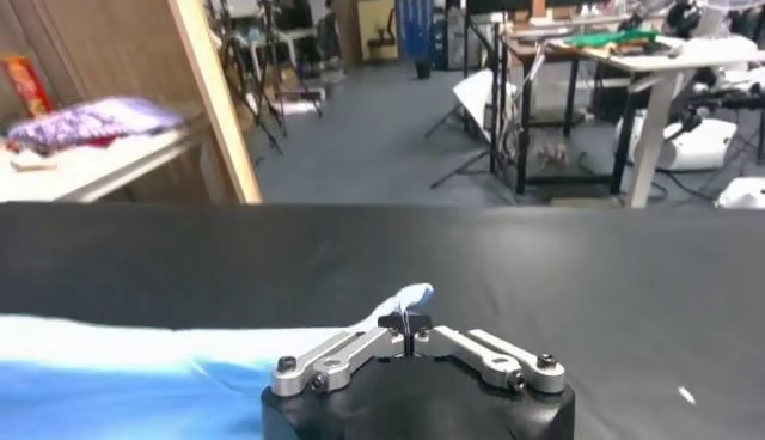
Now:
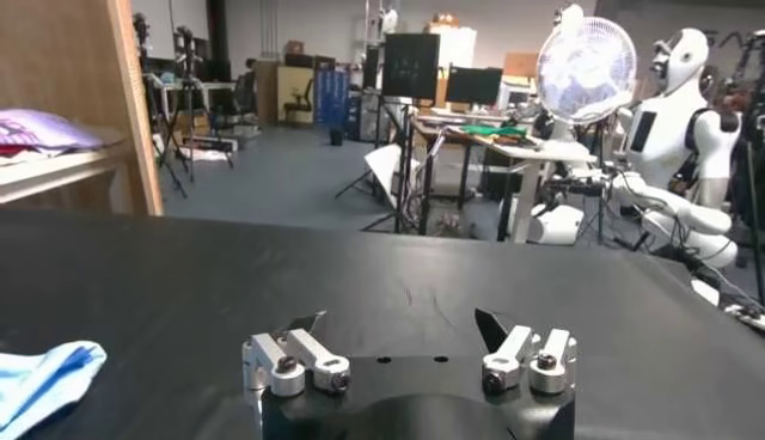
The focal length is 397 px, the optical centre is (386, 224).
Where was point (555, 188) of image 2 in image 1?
[698, 105]
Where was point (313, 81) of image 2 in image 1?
[395, 11]
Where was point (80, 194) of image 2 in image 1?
[177, 169]
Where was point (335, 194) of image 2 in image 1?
[425, 133]
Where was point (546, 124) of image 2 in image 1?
[686, 16]
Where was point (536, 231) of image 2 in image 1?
[667, 157]
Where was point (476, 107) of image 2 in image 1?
[585, 8]
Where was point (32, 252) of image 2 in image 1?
[104, 260]
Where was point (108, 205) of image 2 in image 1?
[201, 177]
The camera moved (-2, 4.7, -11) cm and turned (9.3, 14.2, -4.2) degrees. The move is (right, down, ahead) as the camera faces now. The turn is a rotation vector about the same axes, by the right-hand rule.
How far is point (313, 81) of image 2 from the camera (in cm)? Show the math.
Same point in image 1: (395, 11)
Lens distortion: small
With the camera's turn undone = (395, 11) rotated by (-9.3, -14.2, 4.2) degrees = (311, 82)
Shift in x = 311 − 313 = -2 px, too small to triangulate
Estimated depth ≈ 700.9 cm
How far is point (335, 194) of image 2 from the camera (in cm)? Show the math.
Same point in image 1: (425, 133)
Lens distortion: small
With the camera's turn undone = (425, 133) rotated by (-9.3, -14.2, 4.2) degrees = (330, 198)
Shift in x = 330 − 335 = -5 px, too small to triangulate
Estimated depth ≈ 339.2 cm
